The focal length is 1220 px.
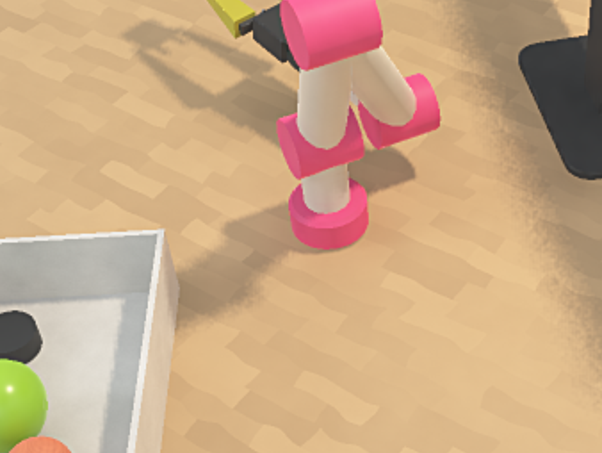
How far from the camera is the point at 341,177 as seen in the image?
1.101 metres

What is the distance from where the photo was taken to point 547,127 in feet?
4.026

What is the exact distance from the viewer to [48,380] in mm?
1058

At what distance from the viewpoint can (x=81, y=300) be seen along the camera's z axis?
1.121 metres

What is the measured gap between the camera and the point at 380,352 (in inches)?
41.14
